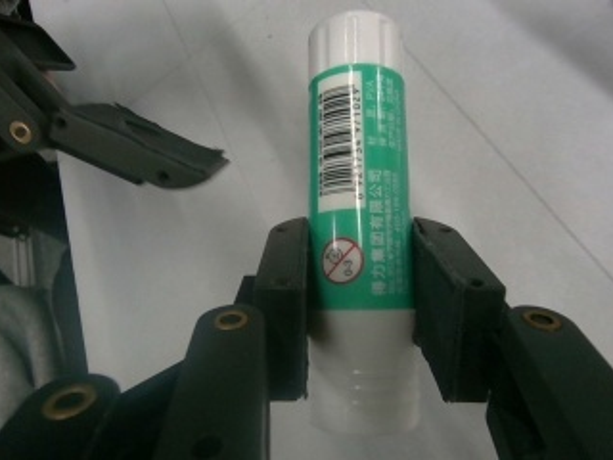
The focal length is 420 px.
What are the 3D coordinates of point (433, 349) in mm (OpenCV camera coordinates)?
(24, 22, 76)

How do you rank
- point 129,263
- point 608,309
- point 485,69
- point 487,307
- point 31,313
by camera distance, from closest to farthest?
point 487,307 → point 608,309 → point 485,69 → point 129,263 → point 31,313

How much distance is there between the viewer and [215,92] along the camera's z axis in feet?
0.723

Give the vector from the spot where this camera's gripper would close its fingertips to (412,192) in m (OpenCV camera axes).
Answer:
(0.027, -0.020, 0.043)

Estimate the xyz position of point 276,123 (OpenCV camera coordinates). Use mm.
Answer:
(-14, -50, 195)

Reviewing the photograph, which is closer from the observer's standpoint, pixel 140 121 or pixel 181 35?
pixel 140 121

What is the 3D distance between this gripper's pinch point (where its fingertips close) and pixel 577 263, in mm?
71

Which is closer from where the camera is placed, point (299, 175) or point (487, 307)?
point (487, 307)

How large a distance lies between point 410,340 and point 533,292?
0.067 metres

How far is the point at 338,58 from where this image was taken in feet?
0.278

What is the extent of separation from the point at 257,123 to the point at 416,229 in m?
0.131

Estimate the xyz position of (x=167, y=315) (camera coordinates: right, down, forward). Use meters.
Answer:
(-0.061, 0.038, 0.186)

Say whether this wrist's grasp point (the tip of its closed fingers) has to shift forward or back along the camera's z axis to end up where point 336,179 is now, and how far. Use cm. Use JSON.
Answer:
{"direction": "back", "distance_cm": 3.1}

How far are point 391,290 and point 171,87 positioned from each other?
205 millimetres

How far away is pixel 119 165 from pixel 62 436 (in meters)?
0.067

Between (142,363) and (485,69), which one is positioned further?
(142,363)

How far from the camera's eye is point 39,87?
0.102 m

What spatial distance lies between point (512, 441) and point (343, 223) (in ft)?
0.147

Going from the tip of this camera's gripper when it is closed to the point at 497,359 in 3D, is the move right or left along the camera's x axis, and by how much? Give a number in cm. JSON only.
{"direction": "right", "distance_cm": 1.9}

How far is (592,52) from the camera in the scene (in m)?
0.143

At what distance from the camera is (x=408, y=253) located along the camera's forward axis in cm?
8.4

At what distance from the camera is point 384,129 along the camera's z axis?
8.2 centimetres

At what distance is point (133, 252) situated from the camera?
20.8 cm

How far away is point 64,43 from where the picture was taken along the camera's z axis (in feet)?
1.000

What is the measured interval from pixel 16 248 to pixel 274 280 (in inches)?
55.71

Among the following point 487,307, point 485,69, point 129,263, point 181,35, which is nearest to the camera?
point 487,307

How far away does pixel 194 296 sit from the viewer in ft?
0.600
